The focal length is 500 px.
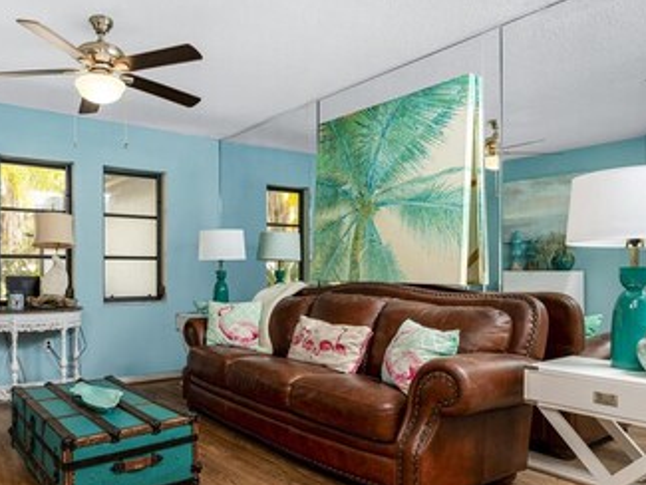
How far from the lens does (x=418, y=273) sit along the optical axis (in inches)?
148

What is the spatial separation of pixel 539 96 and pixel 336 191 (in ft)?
4.97

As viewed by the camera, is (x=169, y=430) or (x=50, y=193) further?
(x=50, y=193)

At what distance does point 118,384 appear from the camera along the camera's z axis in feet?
8.77

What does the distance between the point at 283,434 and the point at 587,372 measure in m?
1.52

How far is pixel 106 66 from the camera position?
259cm

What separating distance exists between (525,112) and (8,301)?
4.09m

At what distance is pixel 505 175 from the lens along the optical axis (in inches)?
138

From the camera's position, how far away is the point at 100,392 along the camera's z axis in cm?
232

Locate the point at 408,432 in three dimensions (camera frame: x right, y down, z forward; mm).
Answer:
(361, 877, 2395)

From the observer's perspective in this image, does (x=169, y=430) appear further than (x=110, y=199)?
No

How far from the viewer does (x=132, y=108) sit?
14.4 feet

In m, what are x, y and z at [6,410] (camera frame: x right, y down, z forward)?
(-2.56, 1.37, 3.54)

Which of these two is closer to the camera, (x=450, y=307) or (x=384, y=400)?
(x=384, y=400)

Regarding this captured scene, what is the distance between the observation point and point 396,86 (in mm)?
3986

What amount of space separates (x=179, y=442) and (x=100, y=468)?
38 cm

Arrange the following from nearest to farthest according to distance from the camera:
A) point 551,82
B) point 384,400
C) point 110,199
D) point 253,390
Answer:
point 384,400 < point 253,390 < point 551,82 < point 110,199

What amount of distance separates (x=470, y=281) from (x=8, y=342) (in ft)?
12.2

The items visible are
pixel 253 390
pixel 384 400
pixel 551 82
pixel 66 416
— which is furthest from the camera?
pixel 551 82

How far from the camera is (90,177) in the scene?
14.8 feet

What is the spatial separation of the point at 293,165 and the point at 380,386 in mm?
3447

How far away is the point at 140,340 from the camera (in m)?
4.82

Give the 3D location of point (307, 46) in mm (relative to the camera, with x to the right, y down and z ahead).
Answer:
(-153, -1317, 3541)
